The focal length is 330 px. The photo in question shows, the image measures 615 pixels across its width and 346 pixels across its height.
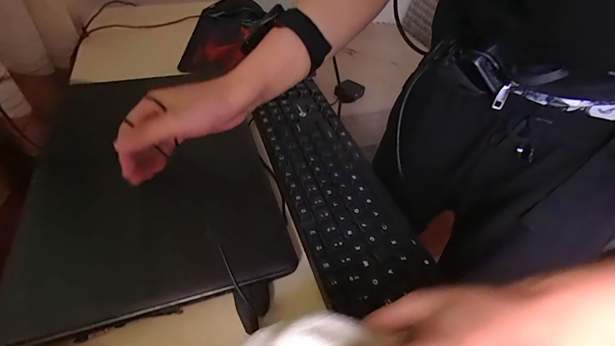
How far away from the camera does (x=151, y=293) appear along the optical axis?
0.290 metres

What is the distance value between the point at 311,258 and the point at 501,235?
333 millimetres

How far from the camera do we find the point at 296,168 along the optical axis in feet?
1.325

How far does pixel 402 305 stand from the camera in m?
0.226

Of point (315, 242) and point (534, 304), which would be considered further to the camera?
point (315, 242)

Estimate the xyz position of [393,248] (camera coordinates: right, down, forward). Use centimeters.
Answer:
(8.6, 7.6, 33.5)

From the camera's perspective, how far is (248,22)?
2.343 ft

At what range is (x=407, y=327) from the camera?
8.51 inches

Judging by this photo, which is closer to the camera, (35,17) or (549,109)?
(549,109)

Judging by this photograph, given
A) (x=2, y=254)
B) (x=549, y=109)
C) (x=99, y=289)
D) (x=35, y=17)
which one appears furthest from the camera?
(x=35, y=17)

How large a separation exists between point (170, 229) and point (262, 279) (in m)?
0.112

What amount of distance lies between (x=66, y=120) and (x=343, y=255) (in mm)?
495

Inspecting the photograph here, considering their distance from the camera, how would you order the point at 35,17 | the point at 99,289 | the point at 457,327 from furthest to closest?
1. the point at 35,17
2. the point at 99,289
3. the point at 457,327

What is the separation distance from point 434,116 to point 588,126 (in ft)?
0.600

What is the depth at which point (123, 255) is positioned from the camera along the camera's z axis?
32.0cm

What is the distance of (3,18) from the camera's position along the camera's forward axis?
55.8 centimetres

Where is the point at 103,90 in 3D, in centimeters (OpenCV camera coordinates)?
(-35.7, -14.3, 58.5)

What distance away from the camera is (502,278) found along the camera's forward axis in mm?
482

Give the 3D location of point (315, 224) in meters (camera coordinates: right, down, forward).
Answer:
(0.008, 0.053, 0.349)

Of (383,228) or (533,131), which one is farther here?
(533,131)

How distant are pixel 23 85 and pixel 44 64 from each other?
0.067 m

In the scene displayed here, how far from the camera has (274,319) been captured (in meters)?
0.306

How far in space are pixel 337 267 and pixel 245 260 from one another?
89mm
